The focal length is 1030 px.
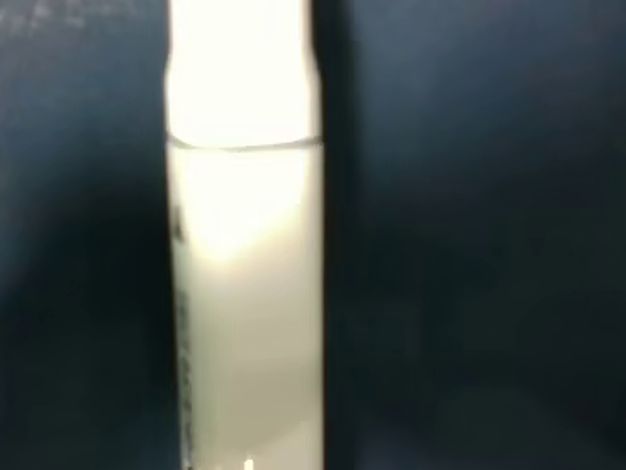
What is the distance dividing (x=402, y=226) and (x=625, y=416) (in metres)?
0.040

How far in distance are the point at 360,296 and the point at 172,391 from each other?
2.8cm

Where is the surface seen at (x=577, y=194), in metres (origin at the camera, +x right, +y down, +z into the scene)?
(0.034, -0.005, 0.134)

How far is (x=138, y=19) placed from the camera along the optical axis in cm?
12.6

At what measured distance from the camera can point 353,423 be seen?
14.0cm

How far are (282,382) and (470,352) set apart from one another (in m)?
0.032

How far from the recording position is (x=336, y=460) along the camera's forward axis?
142 mm

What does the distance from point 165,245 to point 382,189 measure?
0.029 metres

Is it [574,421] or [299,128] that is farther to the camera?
[574,421]

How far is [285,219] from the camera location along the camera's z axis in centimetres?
11.3

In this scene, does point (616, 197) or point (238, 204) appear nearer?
point (238, 204)

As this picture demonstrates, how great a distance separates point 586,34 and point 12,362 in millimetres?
85

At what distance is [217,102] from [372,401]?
50 millimetres

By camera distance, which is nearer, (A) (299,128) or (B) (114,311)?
(A) (299,128)

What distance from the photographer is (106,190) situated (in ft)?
0.430

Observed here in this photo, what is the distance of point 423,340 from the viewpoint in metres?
0.138

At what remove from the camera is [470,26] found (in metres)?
0.129

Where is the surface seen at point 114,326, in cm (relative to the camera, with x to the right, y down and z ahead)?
(-2.6, 1.2, 13.5)

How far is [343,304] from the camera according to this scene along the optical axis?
136 mm

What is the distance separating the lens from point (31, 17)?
0.126m

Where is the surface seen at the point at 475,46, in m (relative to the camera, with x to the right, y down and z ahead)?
(0.020, -0.023, 0.130)
